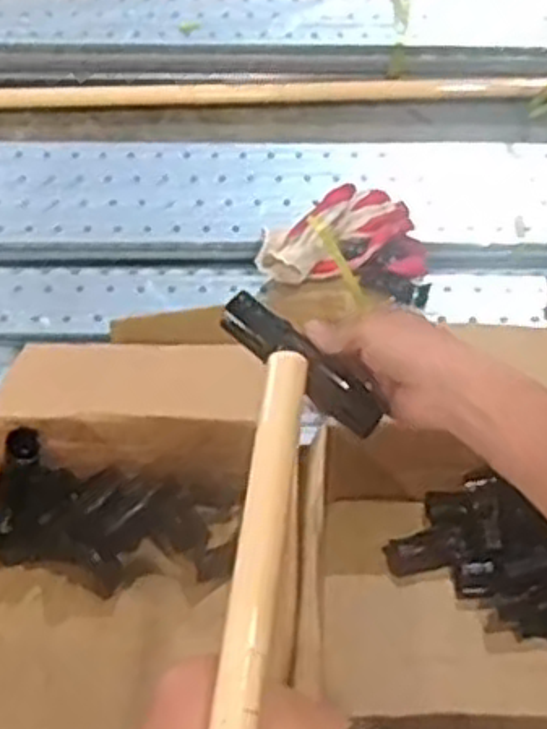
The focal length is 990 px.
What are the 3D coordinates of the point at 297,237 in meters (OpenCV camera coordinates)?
(0.028, -0.144, 1.112)

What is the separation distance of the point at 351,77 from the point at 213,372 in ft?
1.926

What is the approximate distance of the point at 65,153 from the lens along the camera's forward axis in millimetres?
1254

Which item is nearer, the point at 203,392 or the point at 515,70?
the point at 203,392

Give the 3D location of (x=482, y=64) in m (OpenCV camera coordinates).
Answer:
(0.293, -0.420, 1.361)

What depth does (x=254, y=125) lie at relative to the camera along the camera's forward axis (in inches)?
55.49

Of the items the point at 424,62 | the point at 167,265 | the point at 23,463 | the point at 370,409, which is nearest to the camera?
the point at 370,409

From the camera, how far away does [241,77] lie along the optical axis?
54.80 inches

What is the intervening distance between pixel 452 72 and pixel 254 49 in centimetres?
27.7

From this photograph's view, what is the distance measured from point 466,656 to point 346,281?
15.97 inches

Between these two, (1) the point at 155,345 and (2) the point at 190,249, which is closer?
(1) the point at 155,345

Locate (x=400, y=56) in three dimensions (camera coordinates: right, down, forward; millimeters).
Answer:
(176, -429, 1357)

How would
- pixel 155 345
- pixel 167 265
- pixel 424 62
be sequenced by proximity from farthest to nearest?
pixel 424 62 → pixel 167 265 → pixel 155 345

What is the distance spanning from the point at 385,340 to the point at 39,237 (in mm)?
683

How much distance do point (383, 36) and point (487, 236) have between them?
0.350m

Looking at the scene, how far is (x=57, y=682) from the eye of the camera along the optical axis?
2.864 feet

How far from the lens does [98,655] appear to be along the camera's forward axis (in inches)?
35.60

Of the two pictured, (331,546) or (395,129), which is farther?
(395,129)

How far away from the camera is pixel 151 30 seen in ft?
4.568

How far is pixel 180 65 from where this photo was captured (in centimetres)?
139.0

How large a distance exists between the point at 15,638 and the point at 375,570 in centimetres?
33.8

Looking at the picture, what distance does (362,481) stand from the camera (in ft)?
3.271

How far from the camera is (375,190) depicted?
4.025 feet
